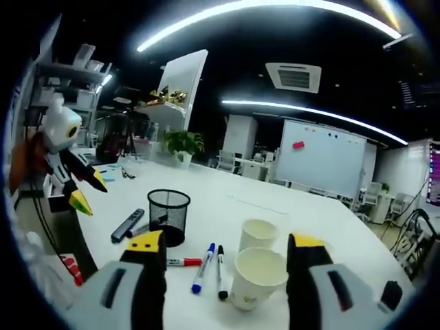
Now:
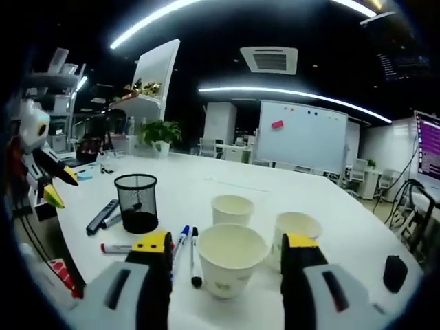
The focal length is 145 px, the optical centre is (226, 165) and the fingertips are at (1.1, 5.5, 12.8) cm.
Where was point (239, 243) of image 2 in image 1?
[266, 264]
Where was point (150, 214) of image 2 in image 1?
[177, 229]
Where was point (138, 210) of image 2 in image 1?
[164, 223]
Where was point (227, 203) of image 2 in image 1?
[255, 227]
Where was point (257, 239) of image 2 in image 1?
[281, 262]
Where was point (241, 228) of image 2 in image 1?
[269, 252]
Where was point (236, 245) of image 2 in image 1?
[262, 266]
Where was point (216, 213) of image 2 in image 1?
[245, 236]
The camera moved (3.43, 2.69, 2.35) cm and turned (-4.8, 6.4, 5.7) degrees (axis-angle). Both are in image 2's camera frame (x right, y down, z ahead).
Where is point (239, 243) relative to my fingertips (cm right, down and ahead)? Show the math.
Match in image 1: (266, 264)
Lens distortion: too large to triangulate
Depth by eye ≈ 16.2 cm
Right of the camera ≈ 1.7 cm
Down from the camera ≈ 9.7 cm
Offset = (right, down, depth) - fingertips = (1.7, 9.7, 16.2) - (1.1, 5.5, 12.8) = (0.6, 4.2, 3.4) cm
Between the fingers? no
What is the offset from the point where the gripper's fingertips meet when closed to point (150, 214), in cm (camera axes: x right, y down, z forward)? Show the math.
Match in image 1: (177, 229)
Lens distortion: too large to triangulate
Depth by eye ≈ 23.4 cm
Right of the camera ≈ -14.1 cm
Down from the camera ≈ 9.3 cm
Offset = (right, down, depth) - fingertips = (-14.1, 9.3, 23.4) - (1.1, 5.5, 12.8) = (-15.2, 3.8, 10.6) cm
Between the fingers? no
